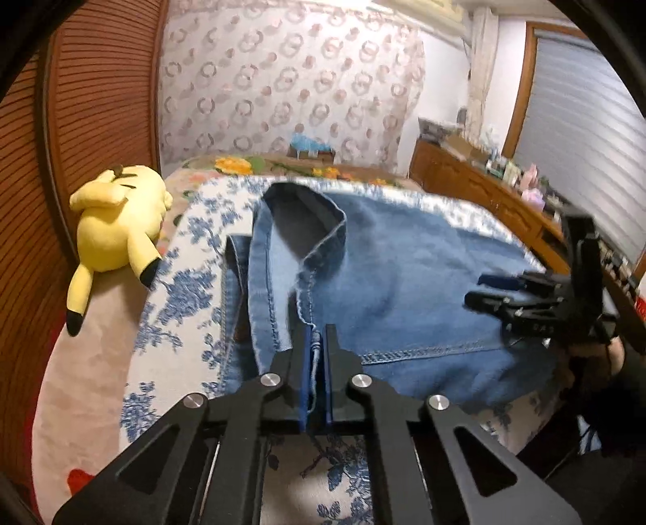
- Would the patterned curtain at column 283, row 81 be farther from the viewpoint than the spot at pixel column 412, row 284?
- yes
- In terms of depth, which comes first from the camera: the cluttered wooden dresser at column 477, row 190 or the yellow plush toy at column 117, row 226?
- the yellow plush toy
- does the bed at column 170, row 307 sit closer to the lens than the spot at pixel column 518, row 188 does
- yes
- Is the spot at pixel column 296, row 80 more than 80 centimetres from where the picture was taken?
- yes
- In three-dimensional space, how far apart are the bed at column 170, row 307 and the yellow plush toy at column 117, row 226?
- 35.5 centimetres
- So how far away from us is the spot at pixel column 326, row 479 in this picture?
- 11.1 centimetres
